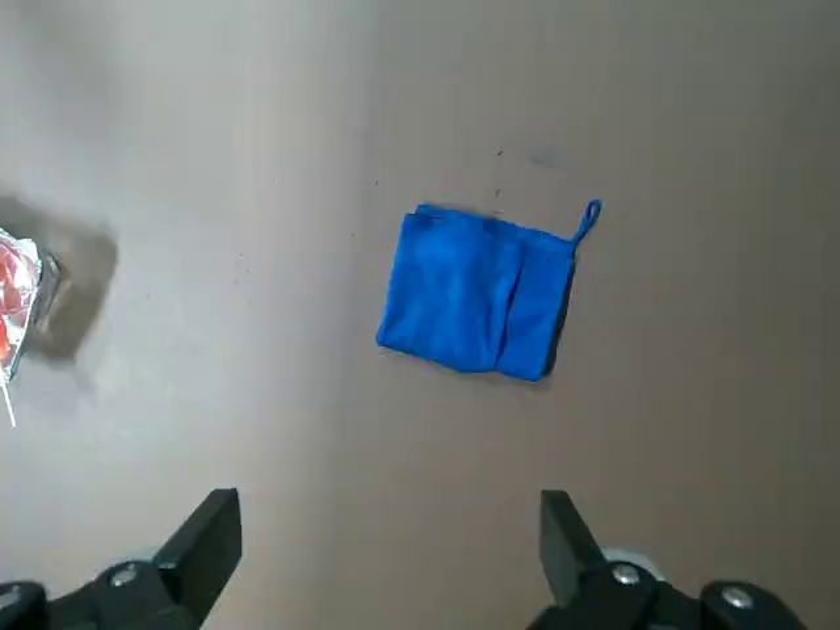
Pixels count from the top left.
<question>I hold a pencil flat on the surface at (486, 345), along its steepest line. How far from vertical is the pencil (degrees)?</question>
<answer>88°.</answer>
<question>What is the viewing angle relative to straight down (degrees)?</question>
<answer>7°.</answer>
